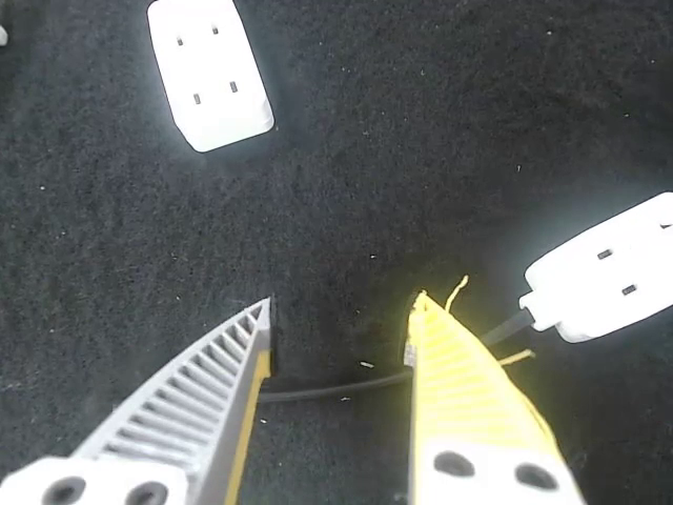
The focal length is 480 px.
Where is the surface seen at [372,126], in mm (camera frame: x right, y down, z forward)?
(17, -42, 170)

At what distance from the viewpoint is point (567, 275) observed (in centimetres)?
13.5

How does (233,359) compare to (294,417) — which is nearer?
(233,359)

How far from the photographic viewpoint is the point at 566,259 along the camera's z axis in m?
0.135

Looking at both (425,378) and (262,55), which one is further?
(262,55)

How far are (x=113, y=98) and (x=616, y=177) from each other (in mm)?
181

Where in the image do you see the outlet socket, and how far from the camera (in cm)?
(211, 73), 14.9 cm

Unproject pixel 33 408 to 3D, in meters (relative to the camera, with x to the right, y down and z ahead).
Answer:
(-0.091, 0.051, 0.150)

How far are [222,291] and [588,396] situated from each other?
0.122 m

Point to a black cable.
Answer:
[326,391]

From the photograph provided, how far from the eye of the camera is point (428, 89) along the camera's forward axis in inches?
6.87

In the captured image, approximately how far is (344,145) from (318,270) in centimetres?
4.5

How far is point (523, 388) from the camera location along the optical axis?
152mm

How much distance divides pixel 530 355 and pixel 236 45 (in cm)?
13.6

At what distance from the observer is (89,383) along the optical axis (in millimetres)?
151

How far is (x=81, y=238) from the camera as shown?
0.161m

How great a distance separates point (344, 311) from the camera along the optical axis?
160 millimetres

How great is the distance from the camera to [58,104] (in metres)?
0.172

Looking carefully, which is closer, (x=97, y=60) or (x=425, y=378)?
(x=425, y=378)
